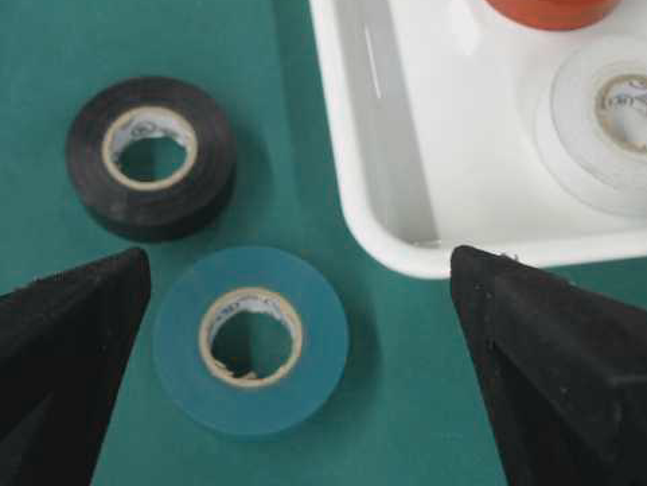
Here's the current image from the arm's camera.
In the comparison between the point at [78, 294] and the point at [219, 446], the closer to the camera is the point at [78, 294].
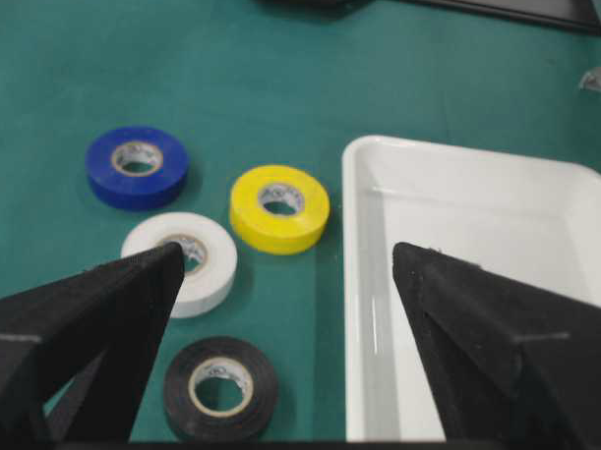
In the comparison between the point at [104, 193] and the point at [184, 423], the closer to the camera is the point at [184, 423].
